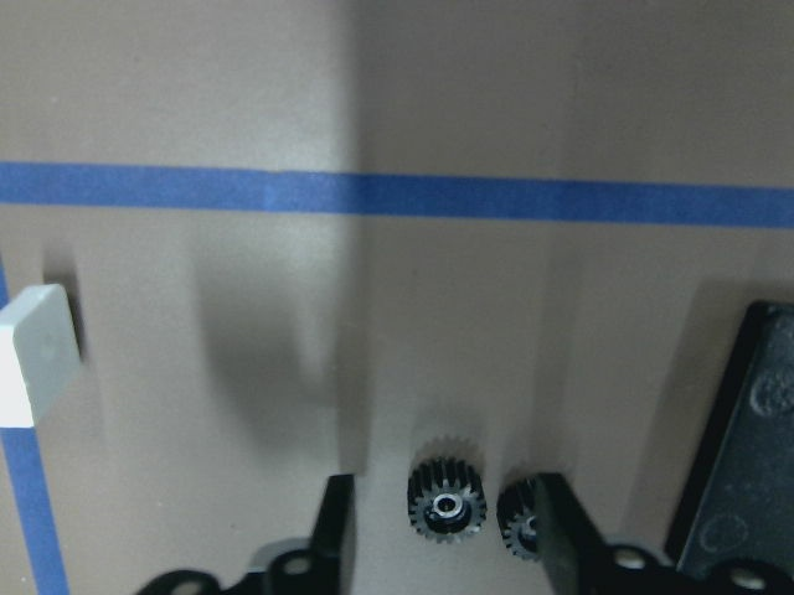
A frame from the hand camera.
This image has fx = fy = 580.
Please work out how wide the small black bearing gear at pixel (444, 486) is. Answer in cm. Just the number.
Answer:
2.1
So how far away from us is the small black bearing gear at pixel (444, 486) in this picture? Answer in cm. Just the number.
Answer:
15.7
